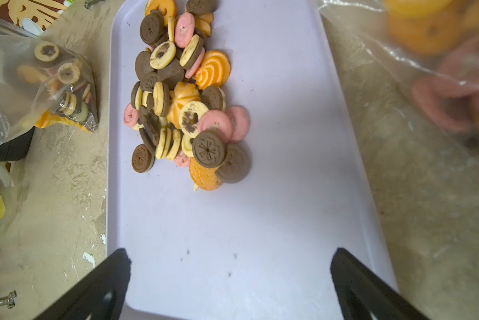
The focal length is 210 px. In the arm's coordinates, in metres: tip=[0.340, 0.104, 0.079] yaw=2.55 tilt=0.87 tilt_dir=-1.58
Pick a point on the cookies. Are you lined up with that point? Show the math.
Cookies: at (184, 86)
Going straight down, the gripper lands at: (279, 237)
Offset right in the image ≈ -0.078 m
Offset up in the image ≈ 0.120 m
Image right, in the arm's axes = (cos(yaw), sin(yaw)) = (cos(2.55), sin(2.55)) = (-0.830, 0.558)
Image up, in the arm's axes = (-sin(yaw), cos(yaw)) = (-0.558, -0.830)
Move = offset right × image right + offset up × image up = -0.078 × (-0.830, 0.558) + 0.120 × (-0.558, -0.830) = (-0.002, -0.143) m
Goal = tip + move = (0.340, 0.104) + (-0.002, -0.143) = (0.338, -0.039) m
Length of the move = √((-0.002)² + (-0.143)²) = 0.143 m
Lined up (within 0.02 m)? 0.143 ≥ 0.02, so no
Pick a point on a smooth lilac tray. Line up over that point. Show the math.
Smooth lilac tray: at (255, 231)
Going straight down, the gripper lands at: (279, 237)
Offset right in the image ≈ -0.020 m
Offset up in the image ≈ 0.002 m
Image right, in the arm's axes = (cos(yaw), sin(yaw)) = (cos(2.55), sin(2.55)) = (-0.830, 0.558)
Image up, in the arm's axes = (-sin(yaw), cos(yaw)) = (-0.558, -0.830)
Move = offset right × image right + offset up × image up = -0.020 × (-0.830, 0.558) + 0.002 × (-0.558, -0.830) = (0.015, -0.013) m
Goal = tip + move = (0.340, 0.104) + (0.015, -0.013) = (0.355, 0.091) m
Length of the move = √(0.015² + (-0.013)²) = 0.01985 m
Lined up already (within 0.02 m)? 0.01985 < 0.02, so yes
